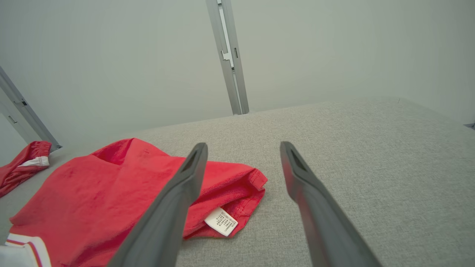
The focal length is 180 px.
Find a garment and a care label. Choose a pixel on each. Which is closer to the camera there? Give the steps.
Garment: at (83, 211), depth ≈ 24.3 cm
Care label: at (220, 221), depth ≈ 20.6 cm
Compare the depths: 20.6 < 24.3
Closer to the camera: care label
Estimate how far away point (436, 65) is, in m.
0.640
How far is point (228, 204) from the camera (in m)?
0.228
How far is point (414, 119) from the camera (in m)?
0.329
